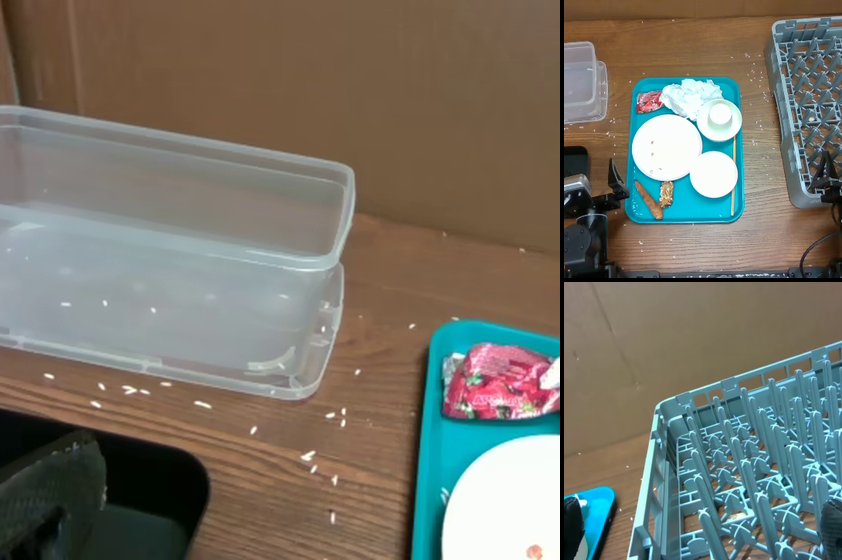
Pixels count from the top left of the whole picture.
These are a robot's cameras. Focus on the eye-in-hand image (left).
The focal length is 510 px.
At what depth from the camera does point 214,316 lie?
1.075ft

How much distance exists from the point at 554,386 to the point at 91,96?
630mm

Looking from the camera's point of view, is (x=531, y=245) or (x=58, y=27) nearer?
(x=531, y=245)

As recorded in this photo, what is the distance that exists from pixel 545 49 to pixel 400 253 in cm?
25.0

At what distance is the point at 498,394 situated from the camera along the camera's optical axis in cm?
32.5

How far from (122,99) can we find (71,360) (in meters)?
0.41

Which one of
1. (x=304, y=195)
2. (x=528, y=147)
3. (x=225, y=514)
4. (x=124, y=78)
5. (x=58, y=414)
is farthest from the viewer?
(x=124, y=78)

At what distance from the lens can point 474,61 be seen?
497mm

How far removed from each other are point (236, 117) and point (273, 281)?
372mm

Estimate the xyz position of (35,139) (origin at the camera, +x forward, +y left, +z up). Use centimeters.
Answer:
(47.0, 21.1, 12.3)

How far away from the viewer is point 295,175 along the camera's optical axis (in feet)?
1.40

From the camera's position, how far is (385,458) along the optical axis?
11.80 inches

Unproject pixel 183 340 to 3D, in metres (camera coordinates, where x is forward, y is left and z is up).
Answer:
(0.345, 0.063, -0.040)

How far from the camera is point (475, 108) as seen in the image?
1.700ft

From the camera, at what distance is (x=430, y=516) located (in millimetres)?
259

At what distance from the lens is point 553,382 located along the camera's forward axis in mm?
317

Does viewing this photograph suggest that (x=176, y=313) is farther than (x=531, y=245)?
No

